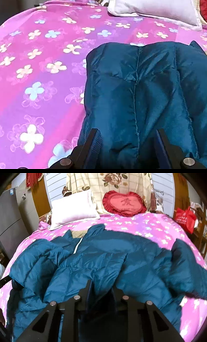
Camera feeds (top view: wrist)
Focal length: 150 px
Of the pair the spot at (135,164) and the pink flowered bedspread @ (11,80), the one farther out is the pink flowered bedspread @ (11,80).
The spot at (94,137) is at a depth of 10 cm.
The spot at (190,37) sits 44 cm from the camera.
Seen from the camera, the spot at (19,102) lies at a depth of 24 cm.
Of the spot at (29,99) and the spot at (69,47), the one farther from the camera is the spot at (69,47).
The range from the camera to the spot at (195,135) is 11 cm.
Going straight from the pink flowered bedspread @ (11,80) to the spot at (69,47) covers 16 cm.
